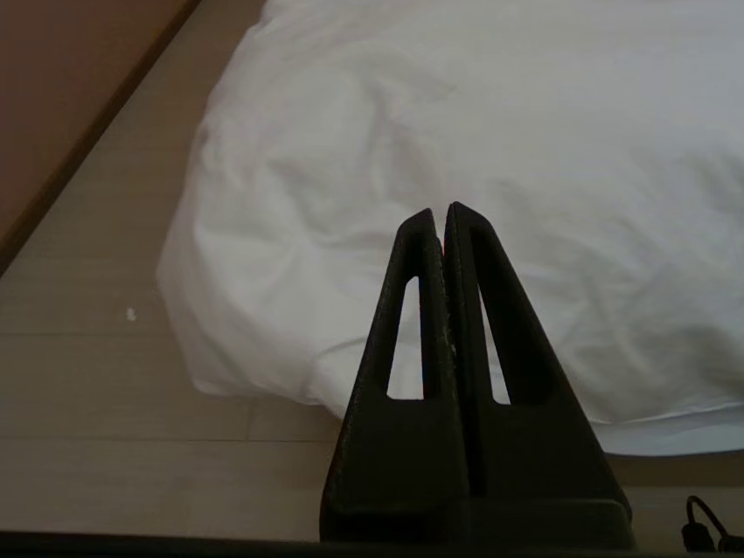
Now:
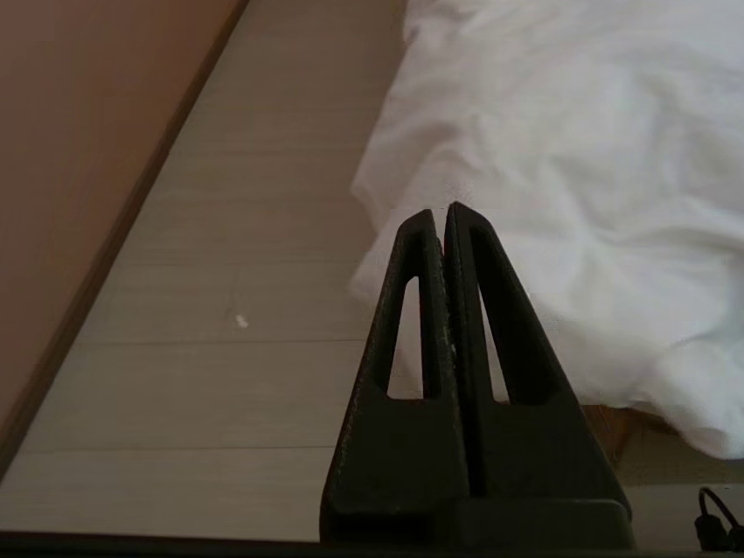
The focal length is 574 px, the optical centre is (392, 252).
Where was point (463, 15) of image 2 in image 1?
[265, 21]
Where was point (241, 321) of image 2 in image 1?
[130, 314]
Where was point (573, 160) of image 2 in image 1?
[290, 165]
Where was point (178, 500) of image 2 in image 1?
[35, 489]
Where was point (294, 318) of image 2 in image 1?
hidden
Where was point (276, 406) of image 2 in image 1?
[148, 399]
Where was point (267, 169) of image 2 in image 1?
[185, 165]
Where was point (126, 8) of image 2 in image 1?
[43, 2]
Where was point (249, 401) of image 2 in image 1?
[123, 393]
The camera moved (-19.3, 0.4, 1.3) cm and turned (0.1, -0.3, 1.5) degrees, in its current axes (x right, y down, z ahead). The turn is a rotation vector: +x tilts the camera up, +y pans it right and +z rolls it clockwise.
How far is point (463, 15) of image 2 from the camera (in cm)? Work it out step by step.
In image 1: (265, 21)
Lens distortion: small
With the camera's turn undone = (265, 21) rotated by (-0.1, 0.3, -1.5) degrees = (262, 26)
Shift in x = 262 - 463 = -201 px
Pixels from centre = 262 - 392 = -130 px
Depth = (focal length * move right - pixels from centre * move ahead) / shift = (574 * (-19.3) - (-130) * 1.3) / (-201) = (-11078.2 - (-169)) / (-201) = -10909.2 / (-201) = 54.3 cm
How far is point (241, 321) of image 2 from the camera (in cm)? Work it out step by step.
In image 1: (130, 314)
Lens distortion: small
With the camera's turn undone = (130, 314) rotated by (-0.1, 0.3, -1.5) degrees = (135, 322)
Shift in x = 135 - 241 = -106 px
Pixels from centre = 135 - 392 = -257 px
Depth = (focal length * move right - pixels from centre * move ahead) / shift = (574 * (-19.3) - (-257) * 1.3) / (-106) = (-11078.2 - (-334.1)) / (-106) = -10744.1 / (-106) = 101.4 cm
